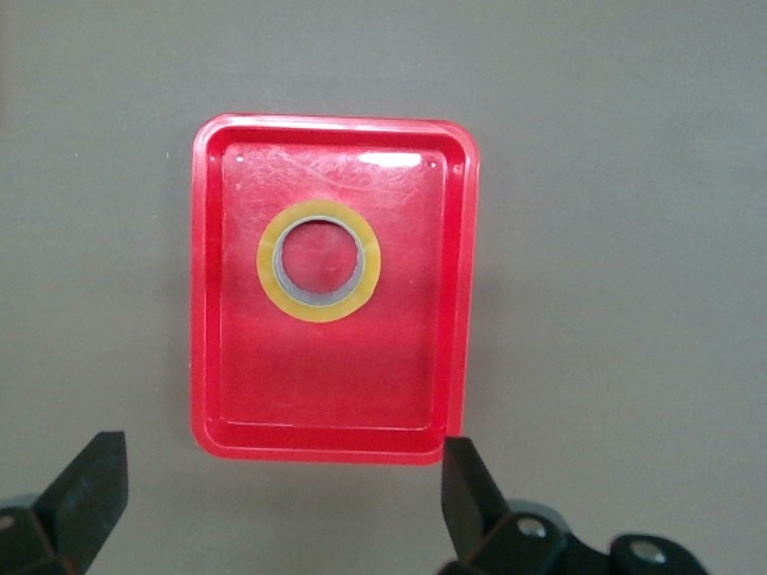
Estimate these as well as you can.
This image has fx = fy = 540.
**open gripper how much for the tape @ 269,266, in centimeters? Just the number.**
11.1

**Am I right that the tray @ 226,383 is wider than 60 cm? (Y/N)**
N

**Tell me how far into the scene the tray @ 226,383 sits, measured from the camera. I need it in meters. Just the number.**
0.549

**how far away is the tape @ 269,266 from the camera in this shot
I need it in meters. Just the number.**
0.484

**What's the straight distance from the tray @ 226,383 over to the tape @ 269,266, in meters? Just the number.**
0.146

